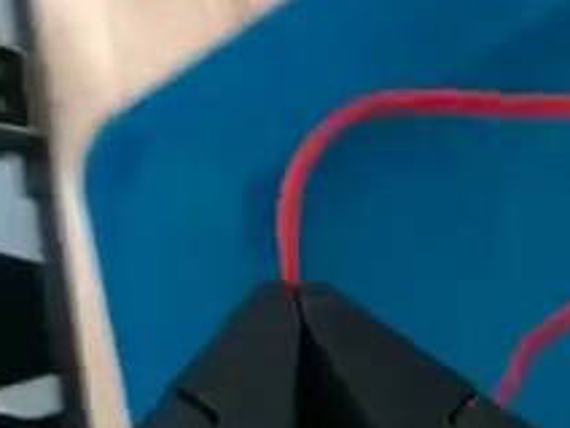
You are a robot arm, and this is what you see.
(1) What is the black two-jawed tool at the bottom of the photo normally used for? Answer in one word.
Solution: Gripping
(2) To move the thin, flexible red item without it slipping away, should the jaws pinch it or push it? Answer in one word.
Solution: Pinch
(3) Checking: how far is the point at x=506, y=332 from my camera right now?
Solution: 0.256 m.
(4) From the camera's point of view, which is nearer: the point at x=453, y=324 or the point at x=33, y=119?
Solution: The point at x=453, y=324.
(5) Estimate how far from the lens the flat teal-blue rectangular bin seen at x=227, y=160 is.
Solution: 0.297 m.
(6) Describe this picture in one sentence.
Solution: A black two-fingered gripper is over a flat blue surface, at the end of a curved red cord, with a light wood-toned surface and a dark-framed object at the left.
